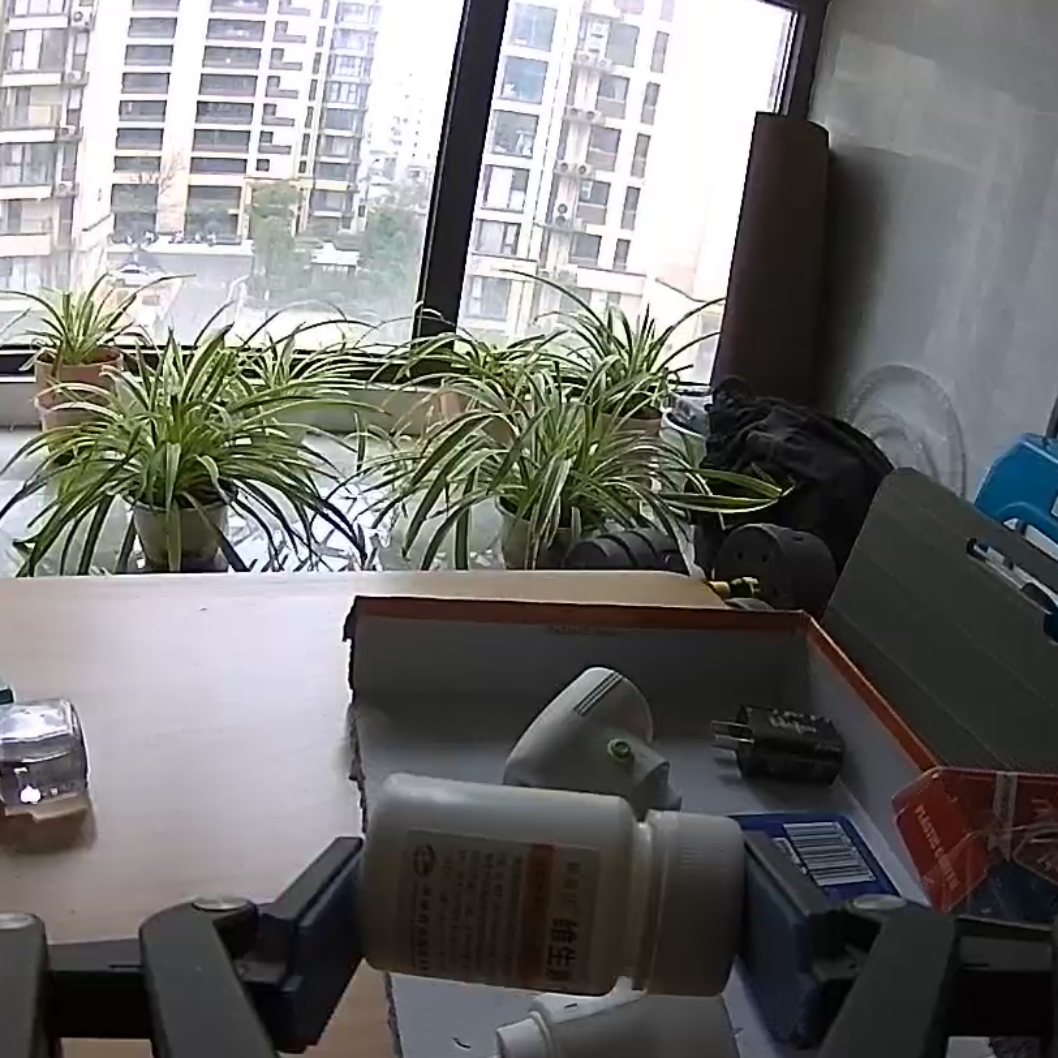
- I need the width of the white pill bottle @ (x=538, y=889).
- ~2.8 cm
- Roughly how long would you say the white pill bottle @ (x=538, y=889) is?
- ~5.3 cm
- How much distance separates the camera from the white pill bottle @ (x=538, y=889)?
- ~13.0 cm
